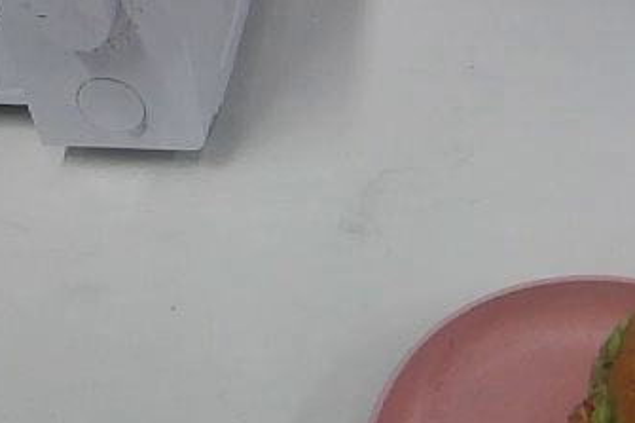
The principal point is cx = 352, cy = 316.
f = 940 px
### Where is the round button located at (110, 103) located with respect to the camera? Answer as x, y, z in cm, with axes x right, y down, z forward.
(-12.8, -11.1, 50.1)

